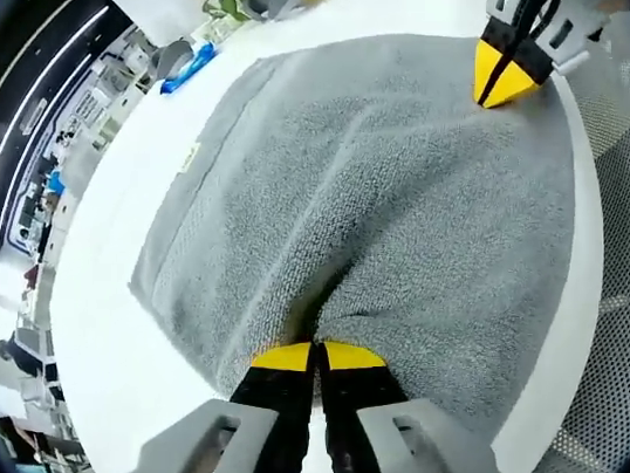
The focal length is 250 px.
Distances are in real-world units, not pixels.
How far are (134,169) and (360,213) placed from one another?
1.456ft

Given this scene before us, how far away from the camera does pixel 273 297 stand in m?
0.117

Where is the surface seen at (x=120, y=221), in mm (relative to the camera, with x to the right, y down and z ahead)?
(-309, -20, 302)

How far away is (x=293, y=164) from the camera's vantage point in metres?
0.175

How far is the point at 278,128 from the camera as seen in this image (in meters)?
0.200

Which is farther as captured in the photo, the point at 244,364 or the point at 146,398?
the point at 146,398

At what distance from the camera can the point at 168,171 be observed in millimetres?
274

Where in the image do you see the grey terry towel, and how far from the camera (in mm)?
(384, 213), 126 mm

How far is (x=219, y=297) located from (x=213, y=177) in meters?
0.118

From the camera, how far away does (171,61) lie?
39.7 cm

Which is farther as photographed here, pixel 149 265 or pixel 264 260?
pixel 149 265

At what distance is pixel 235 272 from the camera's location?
15.7cm

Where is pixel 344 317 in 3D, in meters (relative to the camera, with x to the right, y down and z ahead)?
(0.014, 0.039, 0.113)

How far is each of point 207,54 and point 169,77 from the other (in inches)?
4.40

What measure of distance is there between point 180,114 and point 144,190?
15.7 cm

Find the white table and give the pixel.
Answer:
[114, 331]

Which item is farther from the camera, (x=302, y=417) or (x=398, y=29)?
(x=398, y=29)

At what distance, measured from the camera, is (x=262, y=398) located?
2.61 inches

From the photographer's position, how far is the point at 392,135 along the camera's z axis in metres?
0.141
